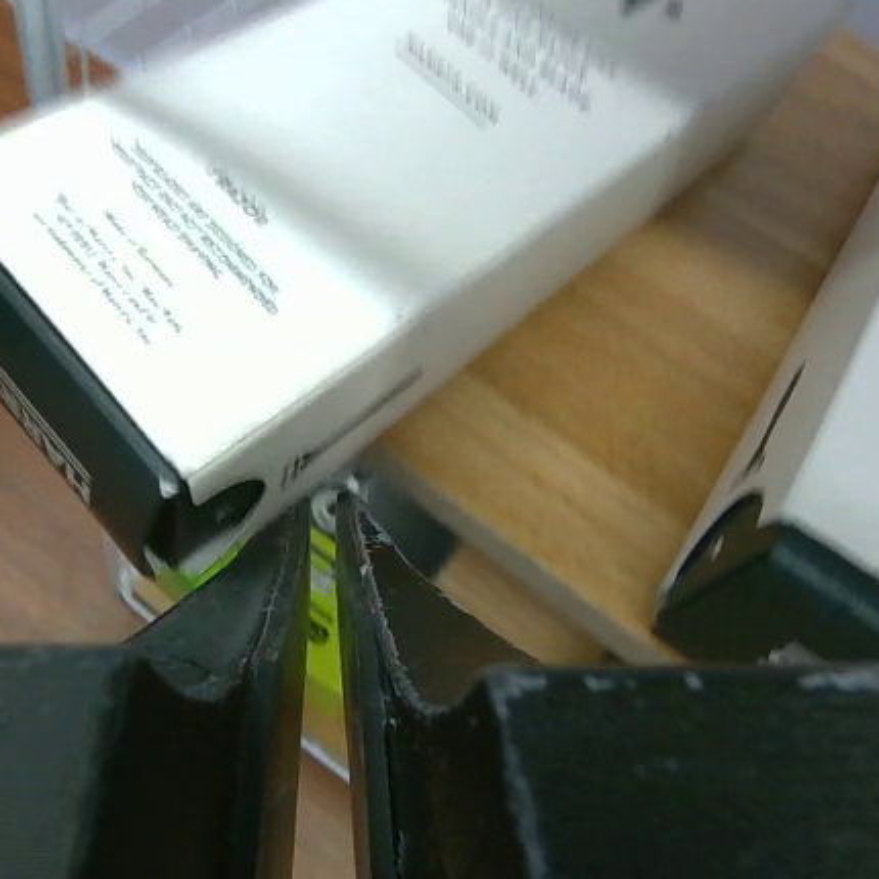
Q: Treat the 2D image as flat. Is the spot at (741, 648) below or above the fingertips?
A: Below.
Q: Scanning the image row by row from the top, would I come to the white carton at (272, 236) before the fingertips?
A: Yes.
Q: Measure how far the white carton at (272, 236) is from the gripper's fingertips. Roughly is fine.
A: 0.06 m.
